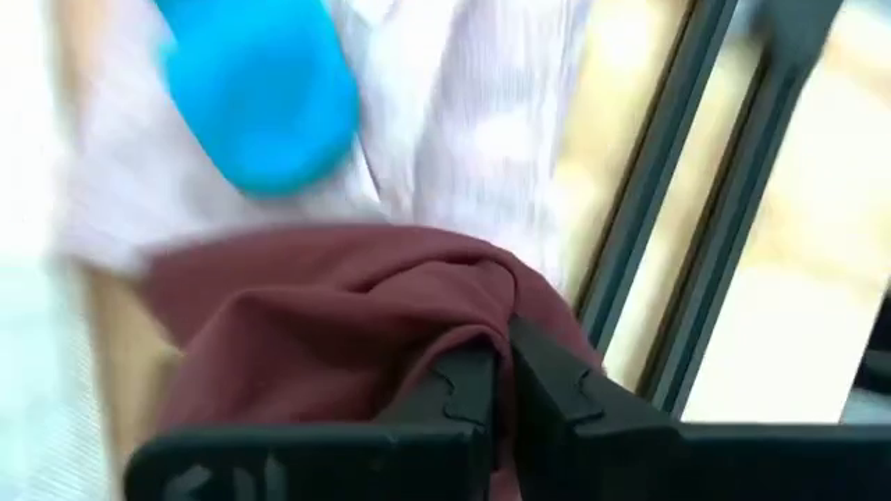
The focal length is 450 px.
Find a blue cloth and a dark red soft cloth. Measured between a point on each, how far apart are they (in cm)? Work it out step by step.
Blue cloth: pixel (261, 82), depth ≈ 18.9 cm
Dark red soft cloth: pixel (311, 315), depth ≈ 10.1 cm
Offset in the image plane ≈ 9.9 cm
Depth offset = 18.9 − 10.1 = 8.8 cm
Distance = √(offset in the image plane² + depth offset²) = √(9.9² + 8.8²) = 13.2 cm
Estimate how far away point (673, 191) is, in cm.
26.5
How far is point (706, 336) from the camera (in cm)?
26.0
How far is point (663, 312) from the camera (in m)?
0.265
